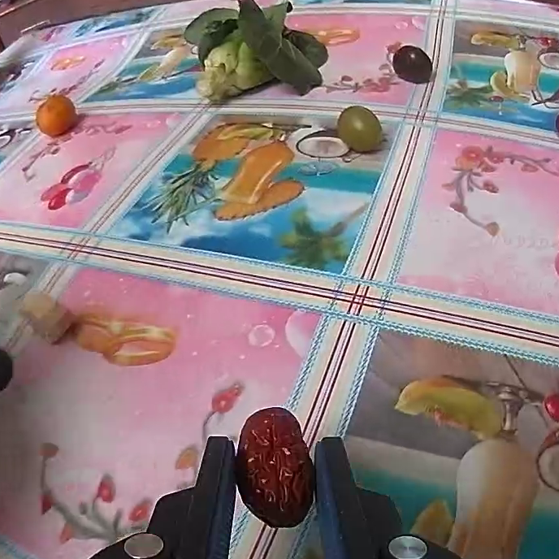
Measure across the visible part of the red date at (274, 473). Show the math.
Real size ≈ 3.0 cm
Endpoints: (274, 406), (274, 527)
Size in the image = 527 - 406 = 121 px
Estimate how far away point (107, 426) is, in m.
0.176
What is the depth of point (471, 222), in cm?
21.0
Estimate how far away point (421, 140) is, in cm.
25.5
